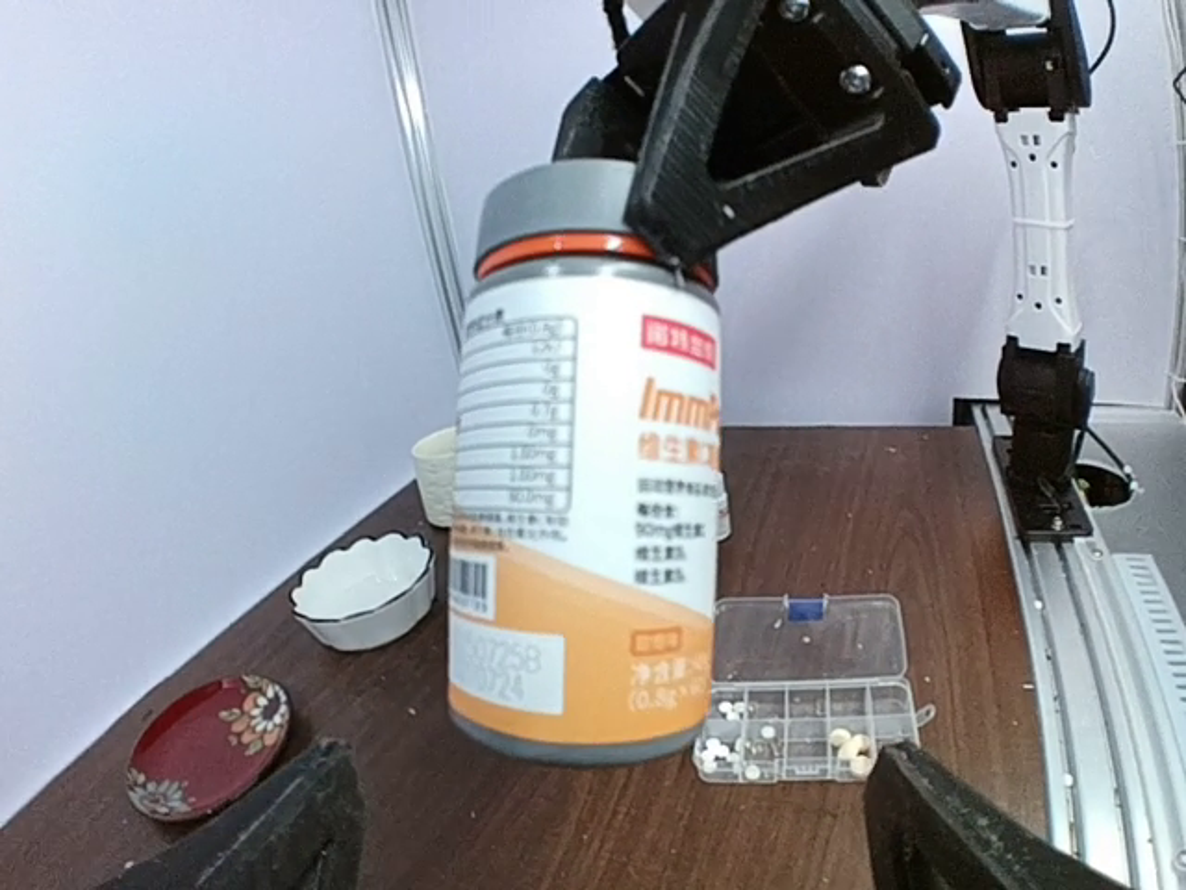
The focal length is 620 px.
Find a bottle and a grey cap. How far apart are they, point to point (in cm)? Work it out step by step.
Bottle: at (582, 542), depth ≈ 9.3 cm
Grey cap: at (562, 195), depth ≈ 9.9 cm
Difference in the image plane ≈ 5.8 cm
Depth difference = 9.9 - 9.3 = 0.6 cm
Distance = sqrt(difference in the image plane^2 + depth difference^2) = sqrt(5.8^2 + 0.6^2) = 5.8 cm
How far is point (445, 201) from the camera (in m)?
0.879
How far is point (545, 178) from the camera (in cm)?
10.1
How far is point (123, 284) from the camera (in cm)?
47.3
